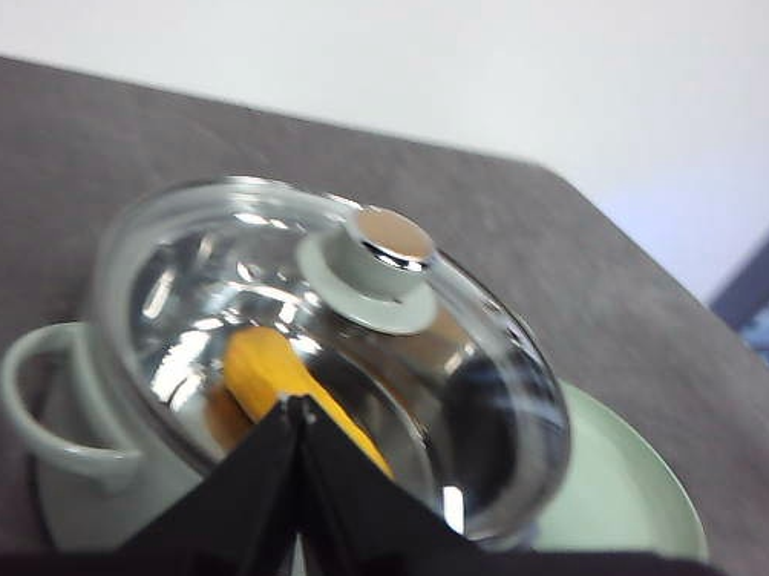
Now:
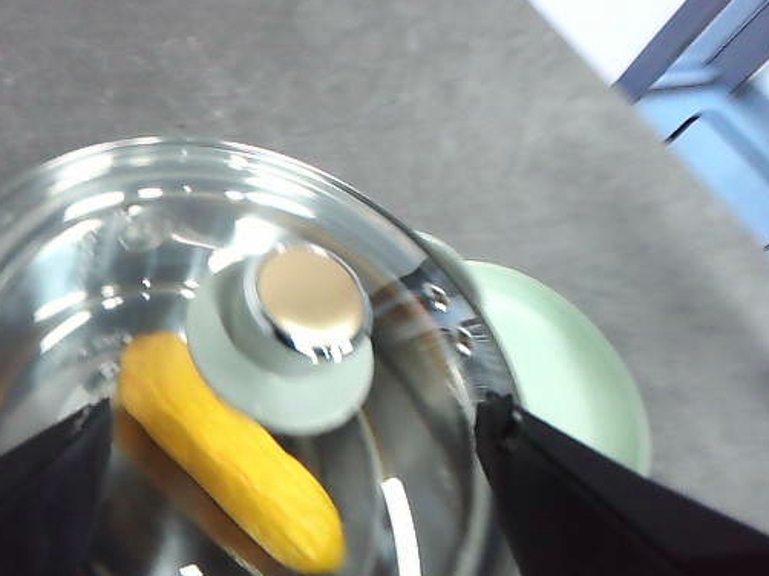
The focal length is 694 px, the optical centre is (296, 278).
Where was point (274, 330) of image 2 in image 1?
[367, 244]
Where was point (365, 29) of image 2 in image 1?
[448, 208]
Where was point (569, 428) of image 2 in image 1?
[633, 533]
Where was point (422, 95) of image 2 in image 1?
[495, 258]
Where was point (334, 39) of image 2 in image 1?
[421, 210]
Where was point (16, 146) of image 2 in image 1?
hidden
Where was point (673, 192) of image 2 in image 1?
[742, 372]
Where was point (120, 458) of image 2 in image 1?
[220, 425]
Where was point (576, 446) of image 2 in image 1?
on the gripper
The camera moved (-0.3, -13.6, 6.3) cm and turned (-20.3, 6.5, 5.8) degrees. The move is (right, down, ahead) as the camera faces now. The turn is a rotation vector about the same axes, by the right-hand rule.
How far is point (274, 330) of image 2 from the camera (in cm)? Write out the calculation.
Match in image 1: (367, 244)
Lens distortion: small
Without the rotation = (367, 244) rotated by (20.3, -6.5, -5.8) degrees = (273, -21)
Parallax in y = -21 - 330 = -351 px
Pixels from centre = -21 - 278 = -299 px
Depth = (focal length * move down - pixels from centre * move ahead) / parallax = (694 * (-13.6) - (-299) * 6.3) / (-351) = (-9438.4 - (-1883.7)) / (-351) = -7554.7 / (-351) = 21.5 cm
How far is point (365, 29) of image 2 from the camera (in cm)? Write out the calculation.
Match in image 1: (448, 208)
Lens distortion: small
Without the rotation = (448, 208) rotated by (20.3, -6.5, -5.8) degrees = (357, -70)
Parallax in y = -70 - 29 = -99 px
Pixels from centre = -70 - 278 = -348 px
Depth = (focal length * move down - pixels from centre * move ahead) / parallax = (694 * (-13.6) - (-348) * 6.3) / (-99) = (-9438.4 - (-2192.4)) / (-99) = -7246 / (-99) = 73.2 cm
